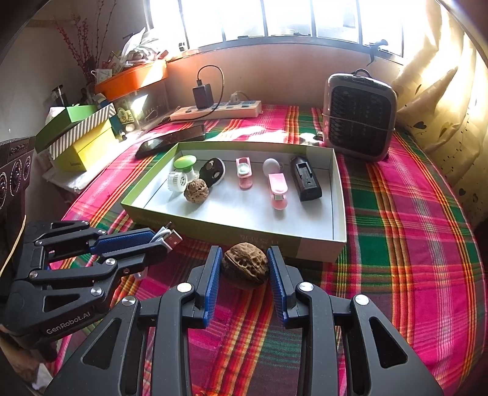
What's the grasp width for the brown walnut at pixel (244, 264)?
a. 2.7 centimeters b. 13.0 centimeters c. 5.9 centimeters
a.

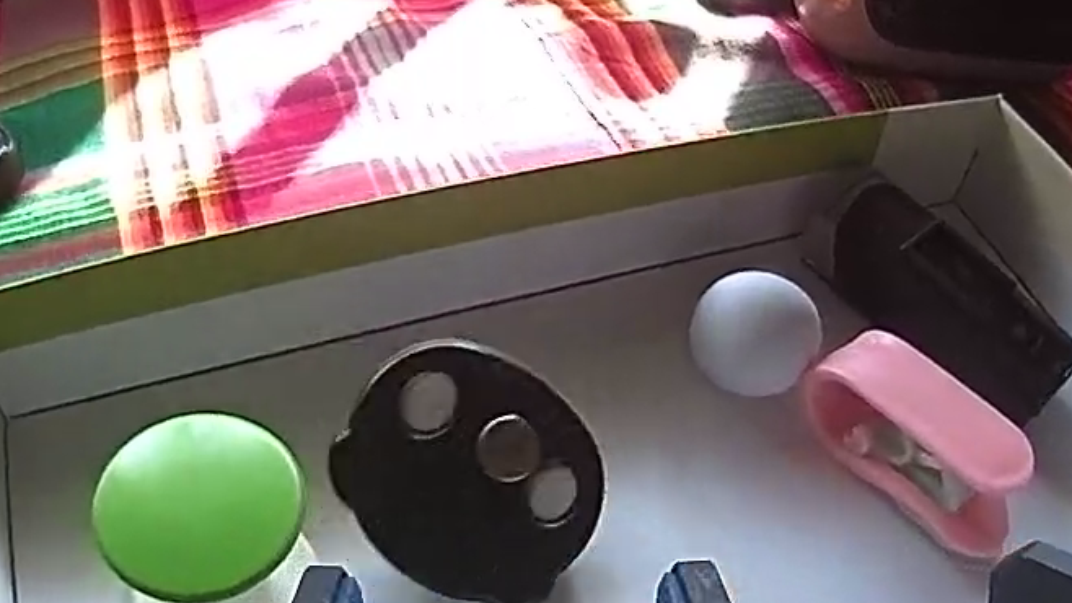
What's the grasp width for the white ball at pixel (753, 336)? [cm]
2.6 centimeters

